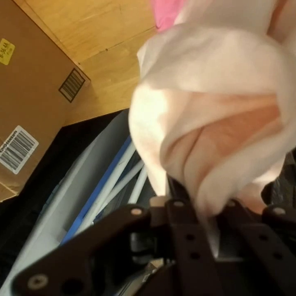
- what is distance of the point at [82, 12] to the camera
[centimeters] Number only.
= 55.5
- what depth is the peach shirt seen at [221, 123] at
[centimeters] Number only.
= 14.3
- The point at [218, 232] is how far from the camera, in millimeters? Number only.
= 129
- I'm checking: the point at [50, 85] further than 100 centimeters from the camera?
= no
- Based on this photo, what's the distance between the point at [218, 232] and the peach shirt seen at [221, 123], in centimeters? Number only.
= 5.0
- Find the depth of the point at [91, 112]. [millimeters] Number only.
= 787
